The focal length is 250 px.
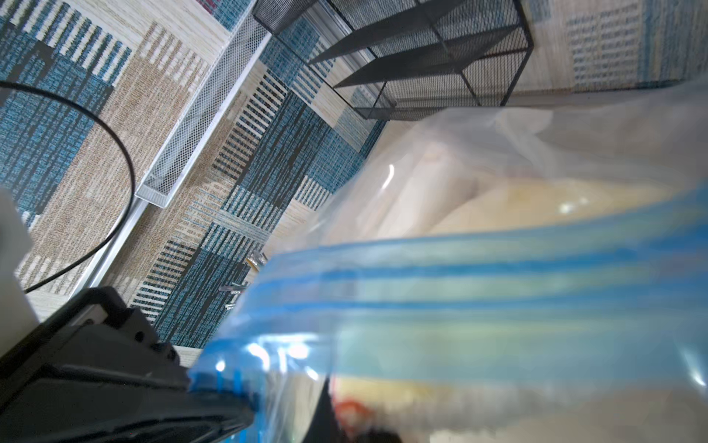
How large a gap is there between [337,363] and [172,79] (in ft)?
2.006

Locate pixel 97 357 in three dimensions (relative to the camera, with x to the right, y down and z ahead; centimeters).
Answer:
(-10.6, 5.4, 10.4)

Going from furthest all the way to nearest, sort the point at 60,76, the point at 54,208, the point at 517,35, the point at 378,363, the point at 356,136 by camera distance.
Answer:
1. the point at 356,136
2. the point at 54,208
3. the point at 60,76
4. the point at 517,35
5. the point at 378,363

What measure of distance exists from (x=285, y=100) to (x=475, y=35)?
0.417 m

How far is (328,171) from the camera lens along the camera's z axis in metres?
0.723

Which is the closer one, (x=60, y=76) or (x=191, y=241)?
(x=60, y=76)

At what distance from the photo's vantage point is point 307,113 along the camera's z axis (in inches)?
25.40

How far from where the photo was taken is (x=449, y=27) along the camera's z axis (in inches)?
16.40

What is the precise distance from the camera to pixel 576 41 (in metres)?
0.337

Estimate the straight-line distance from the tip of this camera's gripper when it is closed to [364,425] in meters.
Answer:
0.035

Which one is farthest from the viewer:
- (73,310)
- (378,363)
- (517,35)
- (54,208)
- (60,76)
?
(54,208)

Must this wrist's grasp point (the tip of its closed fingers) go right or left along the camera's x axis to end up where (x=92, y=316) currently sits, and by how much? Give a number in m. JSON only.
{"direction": "left", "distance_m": 0.132}

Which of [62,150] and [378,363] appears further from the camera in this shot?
[62,150]

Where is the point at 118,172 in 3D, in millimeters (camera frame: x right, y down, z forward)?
(-459, -87, 491)

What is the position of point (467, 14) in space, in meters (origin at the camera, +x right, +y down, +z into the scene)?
(0.179, -0.291, 0.379)

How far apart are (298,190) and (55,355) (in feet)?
1.992

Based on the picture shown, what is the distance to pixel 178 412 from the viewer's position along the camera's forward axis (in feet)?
0.330

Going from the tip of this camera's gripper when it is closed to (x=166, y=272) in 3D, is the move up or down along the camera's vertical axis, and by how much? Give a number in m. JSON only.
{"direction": "down", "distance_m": 0.066}

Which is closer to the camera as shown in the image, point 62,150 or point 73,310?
point 73,310

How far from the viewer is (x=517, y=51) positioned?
1.216 feet

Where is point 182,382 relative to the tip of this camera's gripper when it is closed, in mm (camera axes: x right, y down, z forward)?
(-72, 14, 10)

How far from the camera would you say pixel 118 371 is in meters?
0.101

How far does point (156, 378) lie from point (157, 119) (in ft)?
1.826

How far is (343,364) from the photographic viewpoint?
0.261ft

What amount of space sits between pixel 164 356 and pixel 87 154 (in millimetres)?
558

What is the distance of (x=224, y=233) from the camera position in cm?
63.0

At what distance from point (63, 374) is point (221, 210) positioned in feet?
1.827
